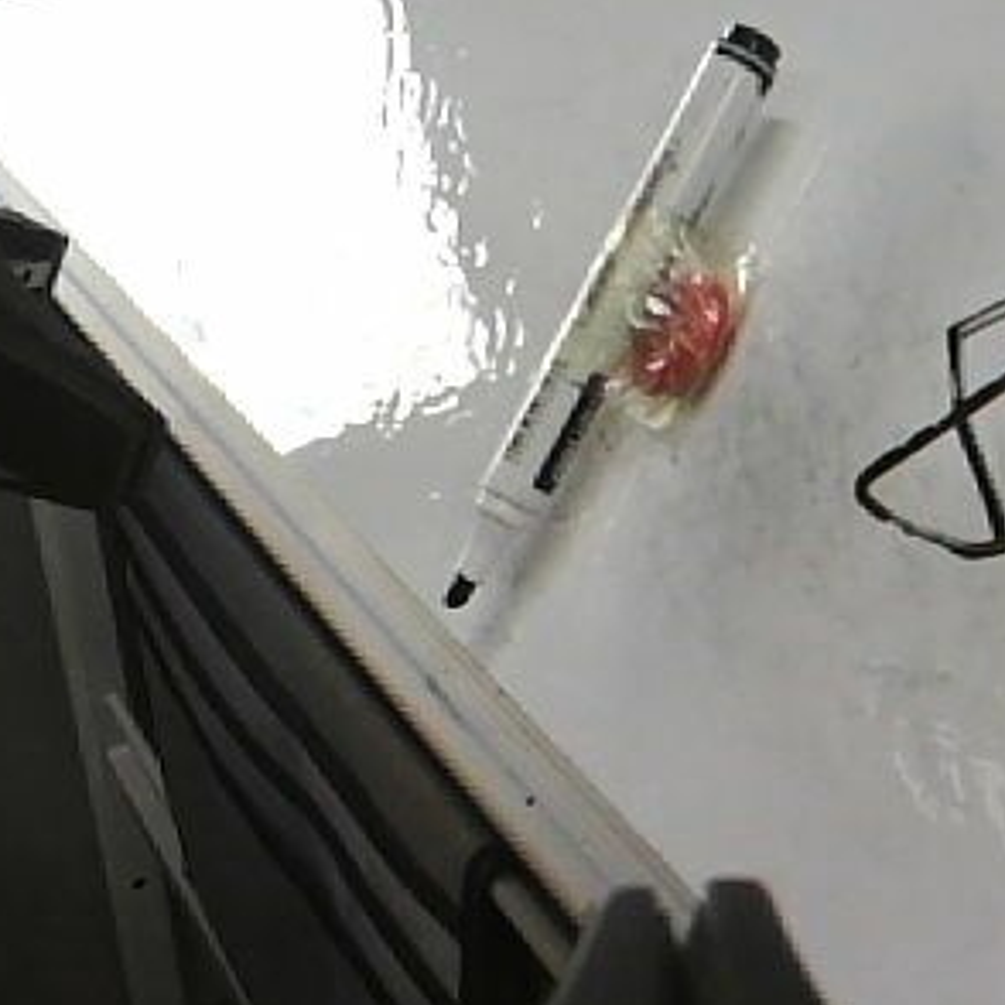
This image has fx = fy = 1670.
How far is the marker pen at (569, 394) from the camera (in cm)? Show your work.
Physical size ≈ 13.7 cm
Endpoints: (458, 605), (761, 35)
Size in pixels = √((761 − 458)² + (605 − 35)²) = 646 px
Distance from the camera = focal length × physical size / size in pixels = 1670 × 13.7 / 646 = 35.4 cm
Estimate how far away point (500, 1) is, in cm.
48.4
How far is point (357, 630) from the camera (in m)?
0.407
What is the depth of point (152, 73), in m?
0.644
